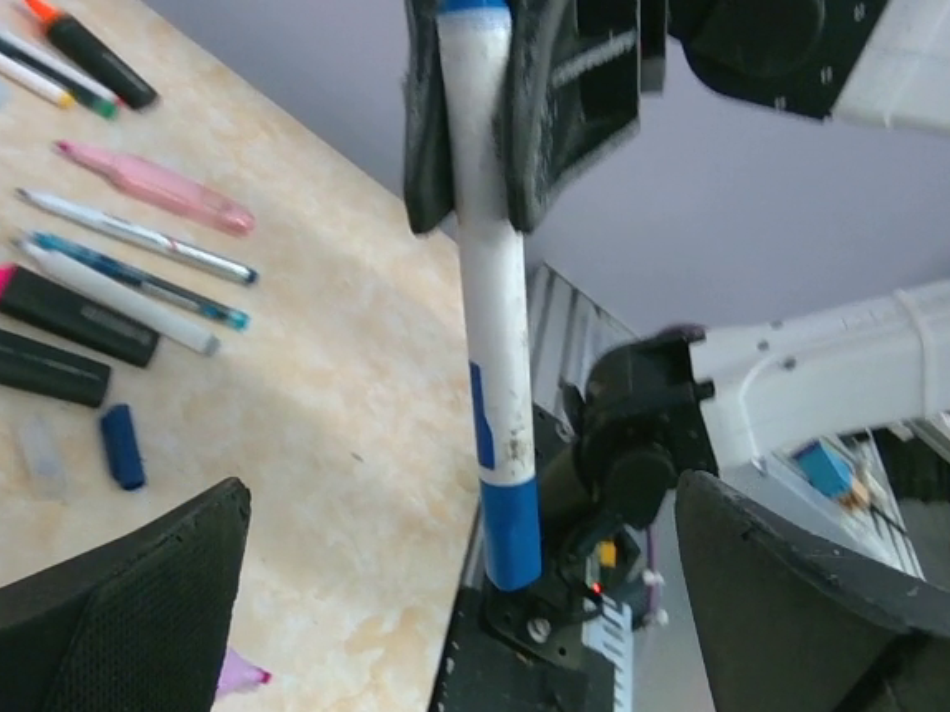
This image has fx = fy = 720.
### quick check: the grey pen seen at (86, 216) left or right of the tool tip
left

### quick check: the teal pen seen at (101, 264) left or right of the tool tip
left

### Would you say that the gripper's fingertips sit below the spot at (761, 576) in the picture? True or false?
False

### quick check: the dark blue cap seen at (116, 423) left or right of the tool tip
left

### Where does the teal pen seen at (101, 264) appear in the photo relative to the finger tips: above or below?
Above

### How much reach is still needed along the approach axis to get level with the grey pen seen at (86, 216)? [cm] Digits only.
24.8

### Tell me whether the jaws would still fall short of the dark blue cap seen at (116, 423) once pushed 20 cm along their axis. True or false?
False

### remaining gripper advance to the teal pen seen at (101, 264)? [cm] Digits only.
21.8

